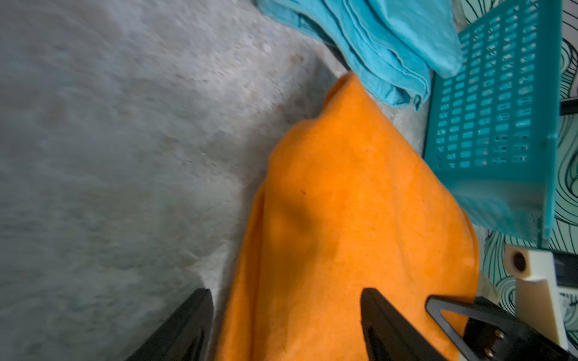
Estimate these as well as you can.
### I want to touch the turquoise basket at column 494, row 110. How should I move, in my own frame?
Move 20.9 cm to the right, 5.6 cm up and 14.9 cm forward.

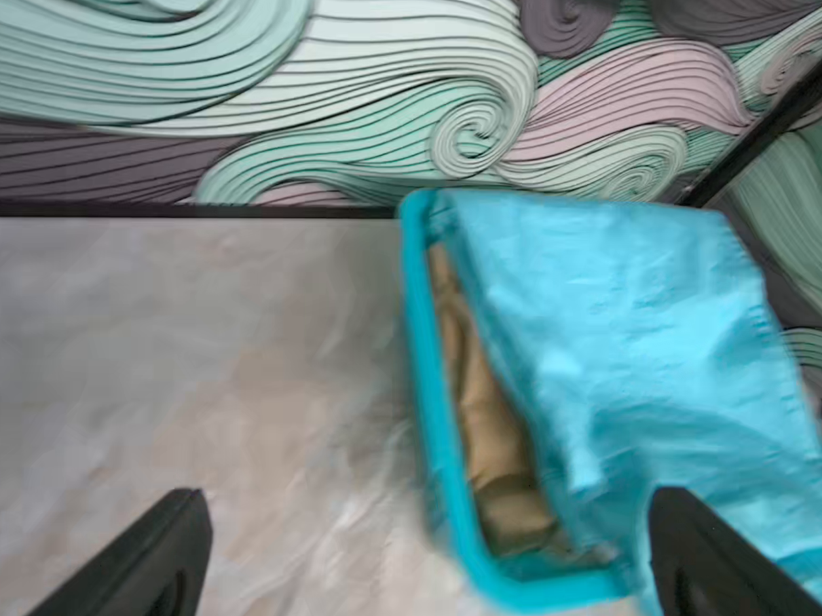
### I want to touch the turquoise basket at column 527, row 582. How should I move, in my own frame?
Move 4.7 cm to the right, 14.3 cm down and 6.4 cm forward.

